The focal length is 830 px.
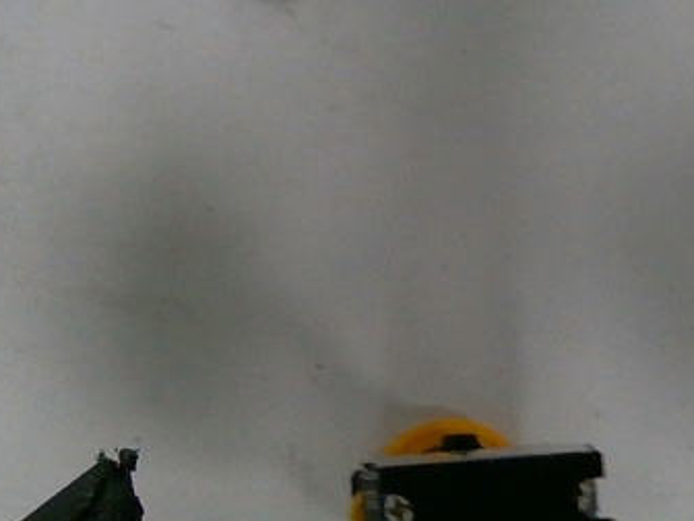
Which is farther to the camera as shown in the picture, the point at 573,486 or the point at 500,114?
the point at 500,114

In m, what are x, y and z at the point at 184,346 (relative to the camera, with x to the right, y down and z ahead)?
(-0.037, 0.020, 0.192)

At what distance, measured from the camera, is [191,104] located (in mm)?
204

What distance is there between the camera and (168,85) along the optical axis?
205 millimetres

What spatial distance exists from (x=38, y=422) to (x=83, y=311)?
27 mm

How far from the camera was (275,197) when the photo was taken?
0.199m

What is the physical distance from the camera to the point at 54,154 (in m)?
0.201

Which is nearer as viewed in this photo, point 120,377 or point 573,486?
point 573,486

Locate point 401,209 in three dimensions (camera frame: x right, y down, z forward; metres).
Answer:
(0.013, -0.012, 0.198)

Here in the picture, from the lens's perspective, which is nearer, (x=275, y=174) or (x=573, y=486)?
(x=573, y=486)

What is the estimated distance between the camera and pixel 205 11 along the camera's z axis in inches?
8.21

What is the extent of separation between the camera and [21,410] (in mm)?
190

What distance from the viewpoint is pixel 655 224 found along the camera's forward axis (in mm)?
198

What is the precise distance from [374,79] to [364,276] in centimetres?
4.9

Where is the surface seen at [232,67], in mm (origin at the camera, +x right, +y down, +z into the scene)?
(-28, -47, 206)

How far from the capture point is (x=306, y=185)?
0.200 metres

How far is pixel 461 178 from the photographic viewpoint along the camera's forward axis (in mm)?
200

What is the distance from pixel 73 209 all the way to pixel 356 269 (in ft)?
0.225

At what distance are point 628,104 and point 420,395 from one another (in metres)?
0.089

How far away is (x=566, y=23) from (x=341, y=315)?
0.093 metres
